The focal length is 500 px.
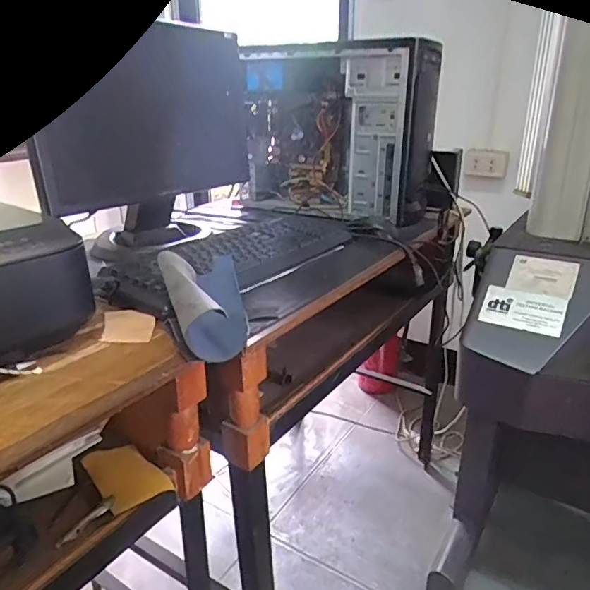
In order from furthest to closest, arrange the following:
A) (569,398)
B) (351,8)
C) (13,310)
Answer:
(351,8) > (569,398) > (13,310)

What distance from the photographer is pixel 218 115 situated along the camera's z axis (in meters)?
1.027

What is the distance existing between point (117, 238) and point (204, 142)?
321 millimetres

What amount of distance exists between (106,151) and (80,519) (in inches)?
38.07

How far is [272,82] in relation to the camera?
1085 mm

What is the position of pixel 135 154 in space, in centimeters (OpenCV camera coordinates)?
(-38.9, -34.5, 121.2)

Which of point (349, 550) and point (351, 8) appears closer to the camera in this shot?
point (349, 550)

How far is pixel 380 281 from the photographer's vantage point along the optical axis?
109.2 centimetres

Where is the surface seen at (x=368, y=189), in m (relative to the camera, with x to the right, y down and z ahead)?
(0.156, -0.225, 1.056)

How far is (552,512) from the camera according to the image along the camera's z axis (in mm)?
1175

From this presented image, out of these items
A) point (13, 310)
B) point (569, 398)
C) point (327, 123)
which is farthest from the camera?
point (327, 123)

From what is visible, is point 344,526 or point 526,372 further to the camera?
point 344,526

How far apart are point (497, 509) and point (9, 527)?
1.144 m

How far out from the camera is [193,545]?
64.1 centimetres

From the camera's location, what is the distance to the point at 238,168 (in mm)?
1089

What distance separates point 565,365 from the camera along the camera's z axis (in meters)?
0.737

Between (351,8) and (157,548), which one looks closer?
(157,548)

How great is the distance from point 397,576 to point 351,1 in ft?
5.273

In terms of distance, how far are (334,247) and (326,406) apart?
99.8 cm

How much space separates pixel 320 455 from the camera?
5.048ft

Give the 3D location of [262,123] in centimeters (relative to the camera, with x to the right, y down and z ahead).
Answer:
(-7.8, -41.5, 120.2)

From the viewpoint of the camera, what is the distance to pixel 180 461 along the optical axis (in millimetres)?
579

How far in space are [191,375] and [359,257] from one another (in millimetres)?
490
